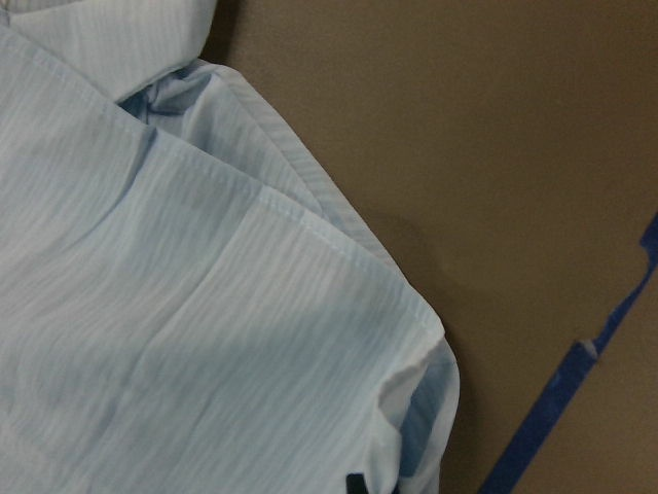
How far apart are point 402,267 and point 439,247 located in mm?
16

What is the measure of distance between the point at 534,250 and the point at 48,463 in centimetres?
21.3

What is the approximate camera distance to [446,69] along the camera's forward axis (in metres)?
0.186

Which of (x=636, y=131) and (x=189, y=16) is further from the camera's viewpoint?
(x=189, y=16)

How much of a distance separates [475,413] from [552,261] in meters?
0.064

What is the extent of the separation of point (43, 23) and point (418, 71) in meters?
0.172

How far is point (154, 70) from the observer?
0.644 feet

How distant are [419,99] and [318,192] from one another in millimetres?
54

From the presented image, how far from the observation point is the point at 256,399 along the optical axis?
0.184 m

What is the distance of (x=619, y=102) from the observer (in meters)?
0.175

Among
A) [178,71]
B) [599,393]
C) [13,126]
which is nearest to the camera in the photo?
[599,393]

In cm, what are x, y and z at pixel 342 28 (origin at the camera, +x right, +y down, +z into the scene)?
(0.5, -8.9, 19.4)

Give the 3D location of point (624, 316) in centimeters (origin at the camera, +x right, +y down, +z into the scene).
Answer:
(10.7, 2.6, 17.2)

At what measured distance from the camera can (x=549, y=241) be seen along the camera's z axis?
0.583ft

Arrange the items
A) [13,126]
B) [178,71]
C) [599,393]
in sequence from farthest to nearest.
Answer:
[13,126] → [178,71] → [599,393]

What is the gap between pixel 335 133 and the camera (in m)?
0.193

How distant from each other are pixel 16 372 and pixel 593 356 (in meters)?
0.225

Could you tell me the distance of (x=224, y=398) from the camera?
0.185 metres

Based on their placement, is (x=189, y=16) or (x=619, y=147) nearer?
(x=619, y=147)

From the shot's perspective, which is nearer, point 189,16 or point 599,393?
point 599,393

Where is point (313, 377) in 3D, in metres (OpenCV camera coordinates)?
(-0.007, 0.050, 0.182)

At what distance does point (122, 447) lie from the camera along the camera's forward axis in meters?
0.191

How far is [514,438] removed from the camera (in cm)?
17.8
